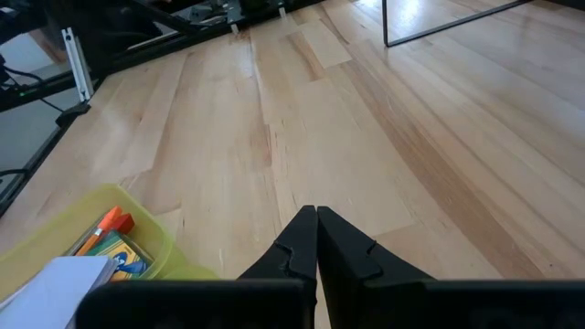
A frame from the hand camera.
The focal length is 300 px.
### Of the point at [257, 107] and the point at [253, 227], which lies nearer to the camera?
point at [253, 227]

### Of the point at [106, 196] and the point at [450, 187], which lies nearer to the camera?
point at [450, 187]

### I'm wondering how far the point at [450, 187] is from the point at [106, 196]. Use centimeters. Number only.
28.8

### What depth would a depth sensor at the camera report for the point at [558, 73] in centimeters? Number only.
27.6

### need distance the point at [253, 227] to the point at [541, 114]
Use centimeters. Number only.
25.7

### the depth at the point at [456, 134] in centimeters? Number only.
25.4

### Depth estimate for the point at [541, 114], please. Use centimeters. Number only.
24.6

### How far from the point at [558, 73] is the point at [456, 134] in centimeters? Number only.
12.7

